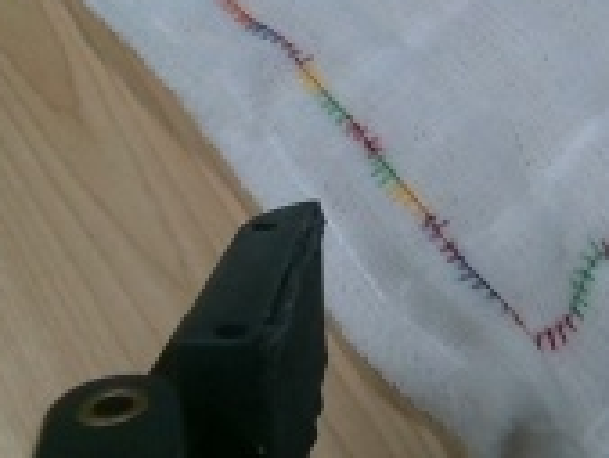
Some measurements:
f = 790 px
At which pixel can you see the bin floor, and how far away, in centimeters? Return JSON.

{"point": null, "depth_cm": null}

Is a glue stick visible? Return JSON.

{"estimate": false}

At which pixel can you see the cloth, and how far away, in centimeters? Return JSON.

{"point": [527, 9], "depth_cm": 18.3}

